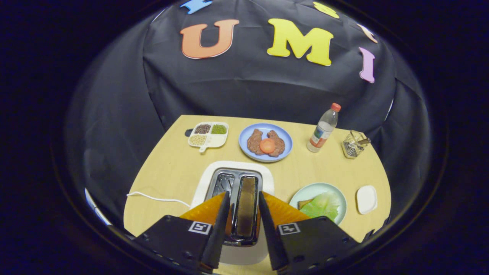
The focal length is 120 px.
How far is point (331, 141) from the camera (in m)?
0.50
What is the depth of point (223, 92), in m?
0.61
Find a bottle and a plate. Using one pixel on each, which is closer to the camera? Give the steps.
Bottle: pixel (328, 121), depth ≈ 34.9 cm
Plate: pixel (265, 127), depth ≈ 53.3 cm
Compare the depths: 34.9 < 53.3
Closer: bottle
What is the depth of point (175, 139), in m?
0.47
